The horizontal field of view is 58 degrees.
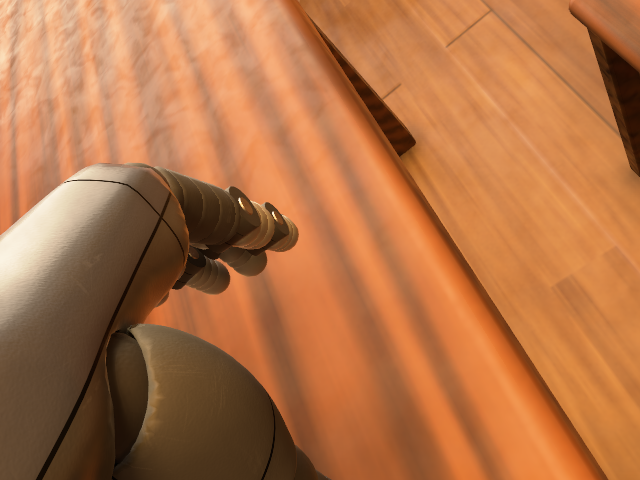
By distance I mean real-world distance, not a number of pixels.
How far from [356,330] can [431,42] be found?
47.98 inches

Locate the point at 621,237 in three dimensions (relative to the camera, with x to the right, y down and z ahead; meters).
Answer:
(0.523, -0.004, 1.004)

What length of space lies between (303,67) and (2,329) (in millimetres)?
384

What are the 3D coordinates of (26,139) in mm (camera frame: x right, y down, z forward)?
(-334, -114, 658)

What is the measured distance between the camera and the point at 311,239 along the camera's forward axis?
0.37 m

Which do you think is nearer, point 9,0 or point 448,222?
point 9,0

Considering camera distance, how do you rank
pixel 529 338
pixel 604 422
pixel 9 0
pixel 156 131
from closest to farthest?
pixel 156 131 < pixel 9 0 < pixel 604 422 < pixel 529 338

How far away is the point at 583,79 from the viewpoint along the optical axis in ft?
3.76

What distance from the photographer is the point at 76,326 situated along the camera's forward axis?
88 millimetres

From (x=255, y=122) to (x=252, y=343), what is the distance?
173 millimetres

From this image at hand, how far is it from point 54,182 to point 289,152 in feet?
0.99

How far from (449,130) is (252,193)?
0.95 m

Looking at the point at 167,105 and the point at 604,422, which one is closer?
the point at 167,105

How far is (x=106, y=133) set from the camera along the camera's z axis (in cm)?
56.3

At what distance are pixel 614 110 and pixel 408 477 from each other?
774mm

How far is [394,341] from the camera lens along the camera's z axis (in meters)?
0.31

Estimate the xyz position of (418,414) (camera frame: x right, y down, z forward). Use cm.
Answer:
(5.0, 8.8, 29.2)

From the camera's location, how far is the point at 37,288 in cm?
8.9

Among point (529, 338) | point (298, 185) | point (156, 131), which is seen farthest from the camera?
point (529, 338)

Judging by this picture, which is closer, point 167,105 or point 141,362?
point 141,362

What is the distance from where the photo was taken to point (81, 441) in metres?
0.08

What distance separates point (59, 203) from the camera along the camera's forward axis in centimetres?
11.4

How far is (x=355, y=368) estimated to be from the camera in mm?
321
